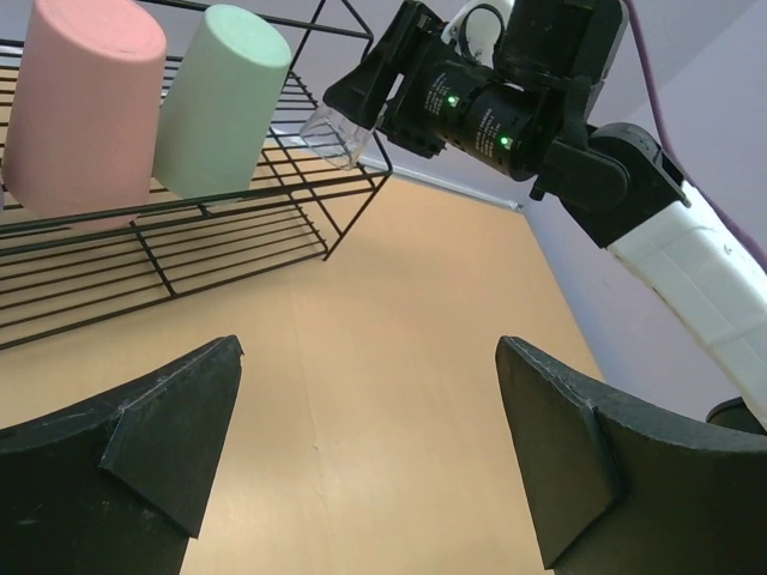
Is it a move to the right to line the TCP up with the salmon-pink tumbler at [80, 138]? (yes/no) no
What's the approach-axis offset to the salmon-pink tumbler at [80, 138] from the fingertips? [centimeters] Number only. 14.8
